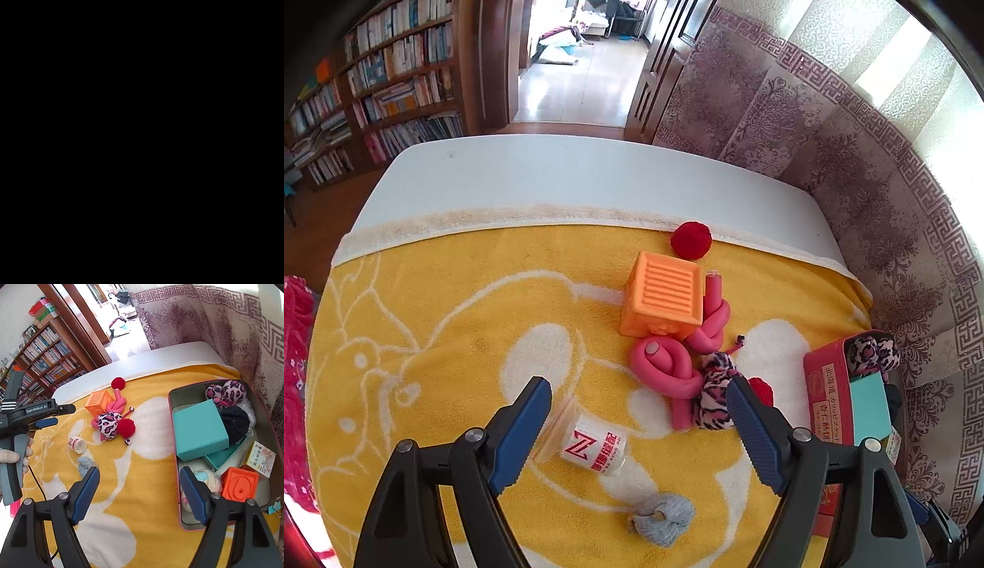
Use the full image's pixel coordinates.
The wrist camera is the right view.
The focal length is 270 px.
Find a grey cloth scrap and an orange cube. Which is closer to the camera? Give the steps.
Grey cloth scrap: at (665, 518), depth ≈ 14.0 cm
Orange cube: at (662, 297), depth ≈ 19.7 cm
Depths: 14.0 < 19.7
Closer to the camera: grey cloth scrap
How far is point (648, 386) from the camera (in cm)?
20.3
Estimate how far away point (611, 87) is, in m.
1.667
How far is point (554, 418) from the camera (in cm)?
19.0
